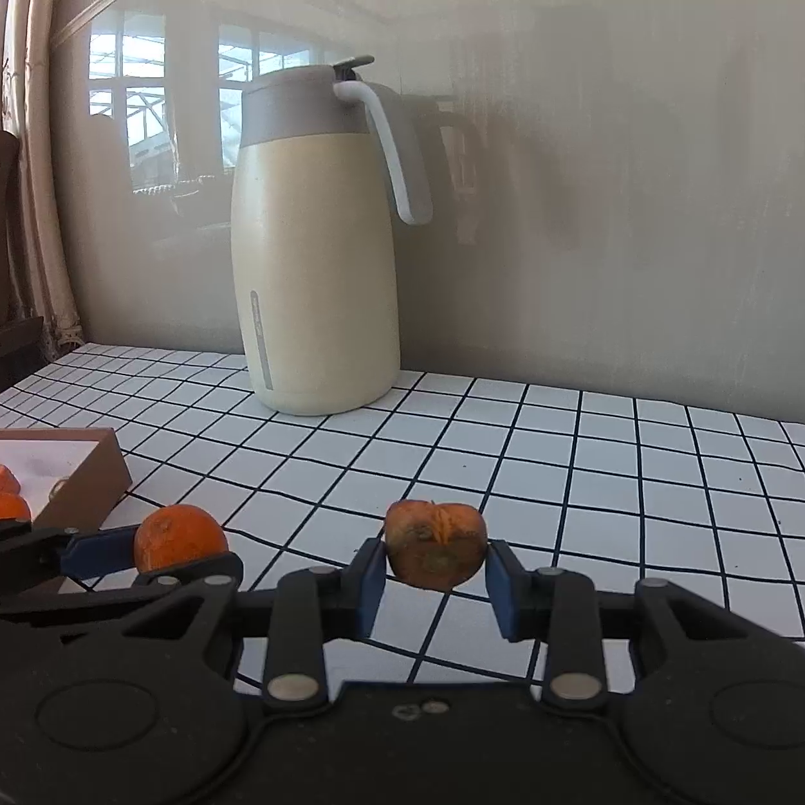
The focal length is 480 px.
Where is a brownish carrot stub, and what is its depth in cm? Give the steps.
Pixel: (435, 544)
Endpoints: (431, 590), (437, 504)
Apparent size = √((437 − 431)² + (590 − 504)²) = 86 px
True size ≈ 2.6 cm
Depth = focal length × true size ÷ apparent size = 480 × 2.6 ÷ 86 = 14.5 cm
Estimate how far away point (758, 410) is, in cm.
37.9
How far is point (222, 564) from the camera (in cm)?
16.9
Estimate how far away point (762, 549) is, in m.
0.23
